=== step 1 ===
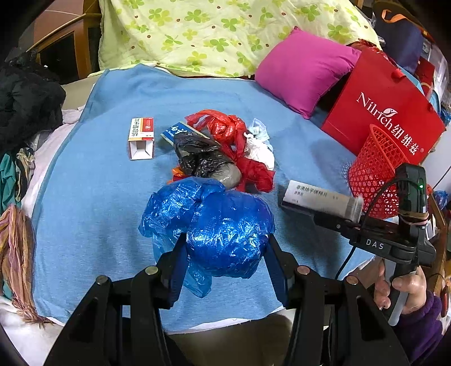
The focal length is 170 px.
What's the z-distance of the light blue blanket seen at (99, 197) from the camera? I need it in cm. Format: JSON {"estimate_cm": 23.9}
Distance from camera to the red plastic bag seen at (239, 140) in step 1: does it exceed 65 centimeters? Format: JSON {"estimate": false}
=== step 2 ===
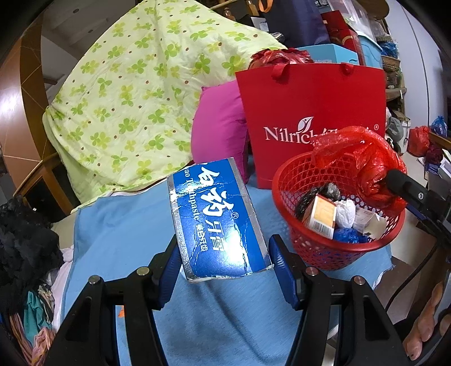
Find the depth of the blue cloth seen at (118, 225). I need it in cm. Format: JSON {"estimate_cm": 58.2}
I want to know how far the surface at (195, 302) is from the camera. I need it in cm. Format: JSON {"estimate_cm": 27.3}
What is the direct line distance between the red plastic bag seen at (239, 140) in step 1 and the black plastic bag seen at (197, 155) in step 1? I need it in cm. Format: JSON {"estimate_cm": 9.0}
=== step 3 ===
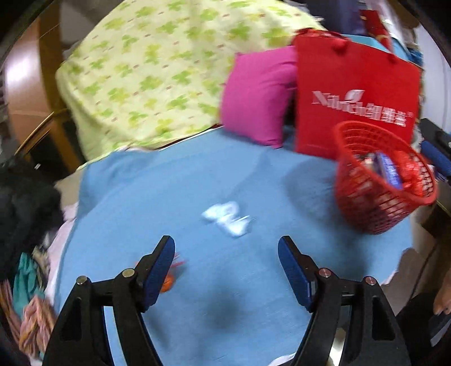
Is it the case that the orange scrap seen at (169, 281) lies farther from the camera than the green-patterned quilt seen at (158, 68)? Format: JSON {"estimate": false}
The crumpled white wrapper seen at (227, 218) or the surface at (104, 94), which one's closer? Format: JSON {"estimate": "crumpled white wrapper seen at (227, 218)"}
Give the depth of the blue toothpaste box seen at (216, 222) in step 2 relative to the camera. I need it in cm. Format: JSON {"estimate_cm": 11.1}
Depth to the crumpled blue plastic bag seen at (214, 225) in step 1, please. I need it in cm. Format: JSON {"estimate_cm": 10.6}
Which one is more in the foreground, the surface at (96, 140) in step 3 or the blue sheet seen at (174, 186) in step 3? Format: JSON {"estimate": "blue sheet seen at (174, 186) in step 3"}
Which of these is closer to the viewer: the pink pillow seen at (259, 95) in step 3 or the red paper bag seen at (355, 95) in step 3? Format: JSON {"estimate": "red paper bag"}
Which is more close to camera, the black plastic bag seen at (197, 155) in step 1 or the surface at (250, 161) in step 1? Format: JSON {"estimate": "black plastic bag seen at (197, 155) in step 1"}
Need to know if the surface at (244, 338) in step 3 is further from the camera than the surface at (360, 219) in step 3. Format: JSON {"estimate": false}
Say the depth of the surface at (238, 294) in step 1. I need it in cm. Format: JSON {"estimate_cm": 18.9}
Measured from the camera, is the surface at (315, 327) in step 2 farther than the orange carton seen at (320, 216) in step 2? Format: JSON {"estimate": false}
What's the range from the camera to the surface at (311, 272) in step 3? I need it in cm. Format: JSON {"estimate_cm": 7.2}
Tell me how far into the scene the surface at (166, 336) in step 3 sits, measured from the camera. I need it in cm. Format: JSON {"estimate_cm": 17.5}
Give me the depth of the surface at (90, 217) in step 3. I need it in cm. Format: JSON {"estimate_cm": 44.2}
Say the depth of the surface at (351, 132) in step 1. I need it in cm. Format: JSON {"estimate_cm": 39.6}
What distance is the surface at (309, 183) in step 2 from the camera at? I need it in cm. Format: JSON {"estimate_cm": 35.1}
